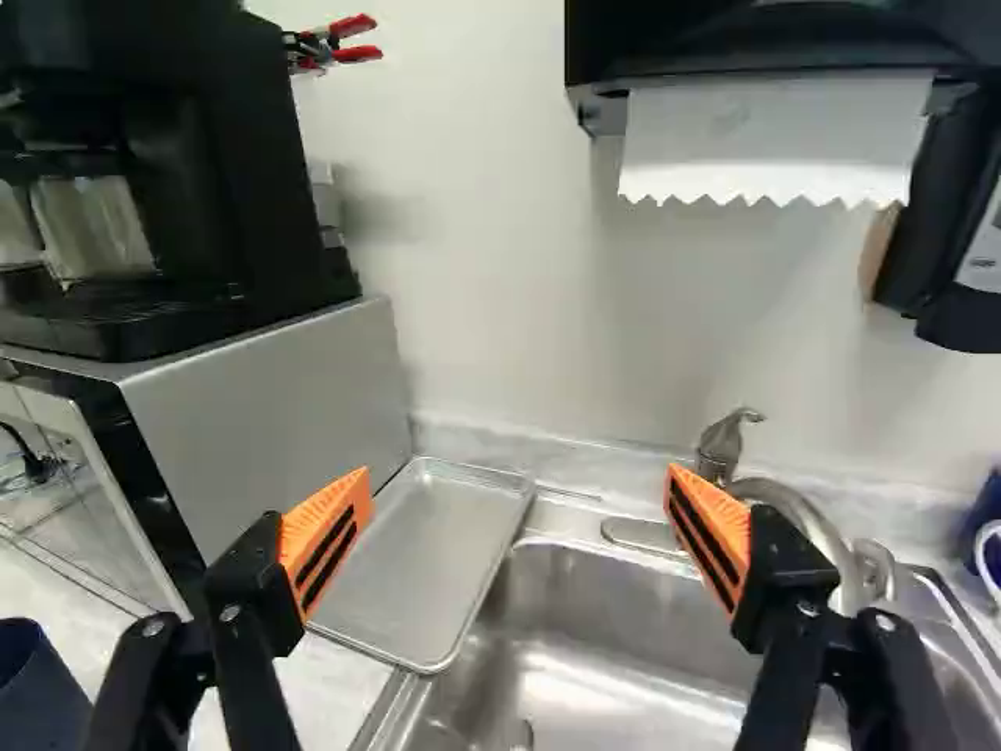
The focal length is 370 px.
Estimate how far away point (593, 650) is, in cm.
54.9
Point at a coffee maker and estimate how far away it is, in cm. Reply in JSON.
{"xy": [155, 172], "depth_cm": 33.3}
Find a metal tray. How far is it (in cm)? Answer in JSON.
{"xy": [419, 567], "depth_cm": 48.9}
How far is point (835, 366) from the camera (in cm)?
47.5
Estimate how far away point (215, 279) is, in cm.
36.3
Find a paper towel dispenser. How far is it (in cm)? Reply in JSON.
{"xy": [767, 39], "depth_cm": 23.9}
